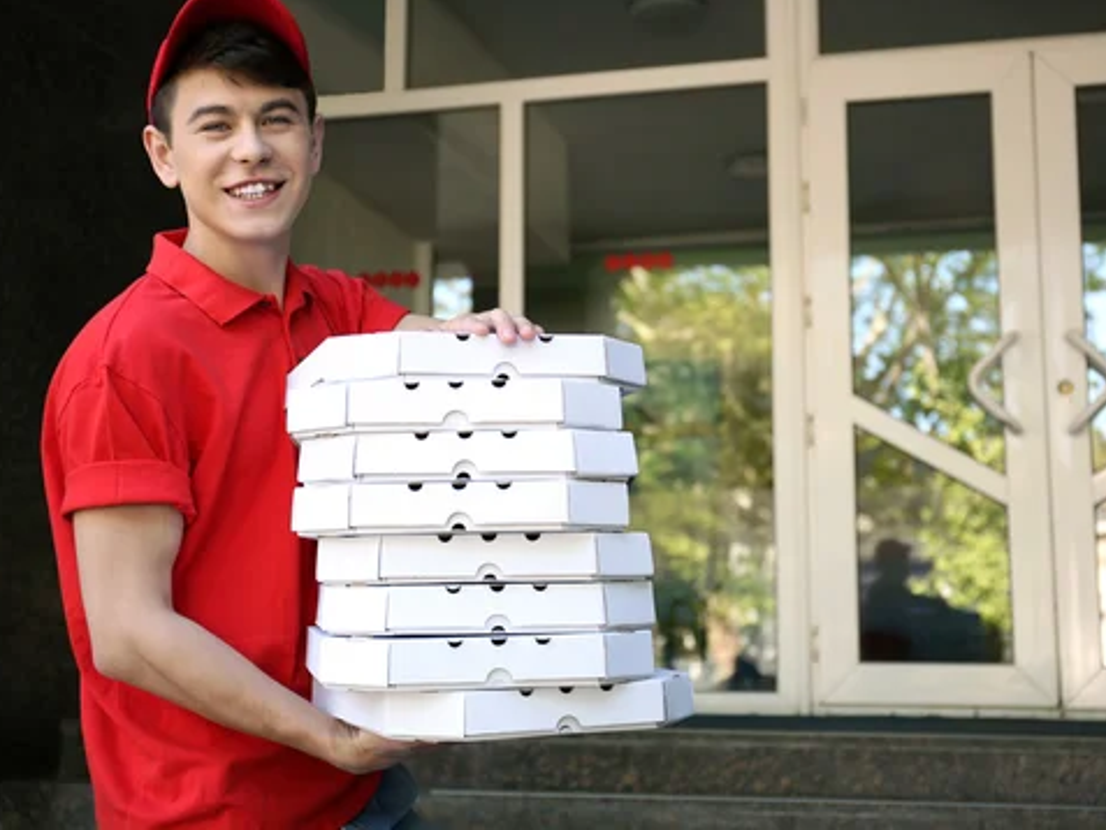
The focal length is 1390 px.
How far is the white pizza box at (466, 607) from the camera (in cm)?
157.9
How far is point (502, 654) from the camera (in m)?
1.537
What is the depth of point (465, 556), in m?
1.601
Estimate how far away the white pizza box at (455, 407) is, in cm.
162.5
